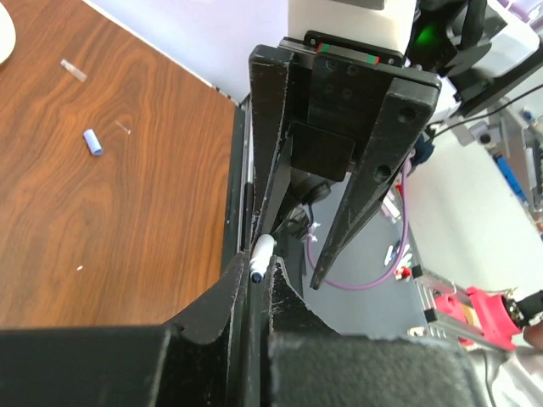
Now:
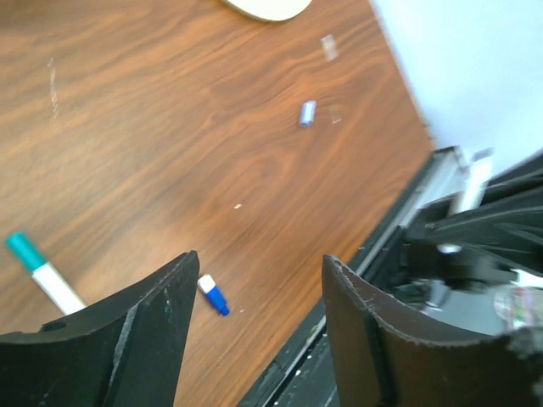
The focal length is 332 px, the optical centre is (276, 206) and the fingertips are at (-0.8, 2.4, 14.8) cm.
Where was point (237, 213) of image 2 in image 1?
[85, 273]
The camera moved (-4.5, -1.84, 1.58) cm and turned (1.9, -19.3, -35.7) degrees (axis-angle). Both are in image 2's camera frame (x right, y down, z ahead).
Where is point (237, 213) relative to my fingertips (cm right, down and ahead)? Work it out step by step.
Same point in image 1: (85, 273)
Lens distortion: small, but the shift is too small to rely on once the turn is undone
Estimated depth ~ 36.1 cm
Right of the camera = (x - centre x) * depth / focal length = (237 - 276) * 36.1 / 332 = -4.2 cm
Down from the camera = (y - centre y) * depth / focal length = (213 - 206) * 36.1 / 332 = 0.8 cm
Offset = (right, down, depth) - fingertips = (-4.2, 0.8, 36.1) - (-0.8, 2.4, 14.8) = (-3.4, -1.6, 21.3) cm
Would closing now pinch that exact spot? no
